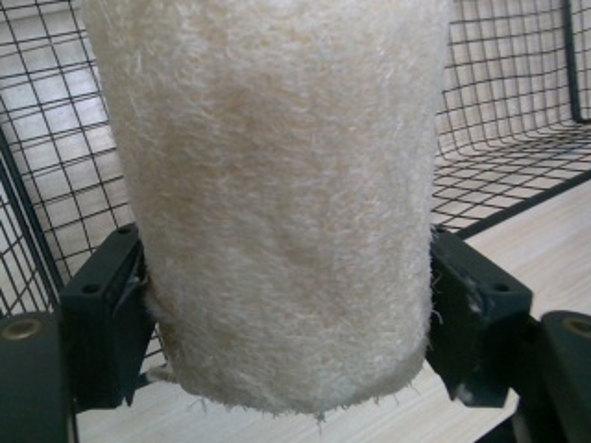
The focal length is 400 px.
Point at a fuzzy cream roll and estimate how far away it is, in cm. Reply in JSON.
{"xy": [272, 95], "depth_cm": 5.4}
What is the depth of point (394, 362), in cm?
7.2
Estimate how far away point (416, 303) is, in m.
0.072
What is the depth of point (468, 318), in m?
0.071
